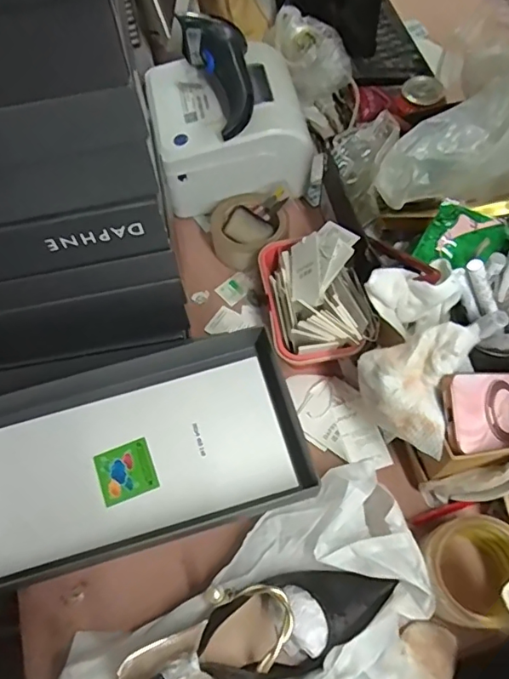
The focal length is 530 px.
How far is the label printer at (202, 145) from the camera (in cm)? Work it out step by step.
Endpoints: (177, 60), (206, 214)
Real span: about 20.9 cm
Span in pixels = sqrt((206 - 177)^2 + (214 - 60)^2) = 157 px
Depth = focal length * real span / span in pixels = 530 * 20.9 / 157 = 70.6 cm
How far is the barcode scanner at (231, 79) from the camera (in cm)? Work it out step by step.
Endpoints: (189, 12), (244, 128)
Real span: about 15.6 cm
Span in pixels = sqrt((244 - 189)^2 + (128 - 12)^2) = 128 px
Depth = focal length * real span / span in pixels = 530 * 15.6 / 128 = 64.6 cm
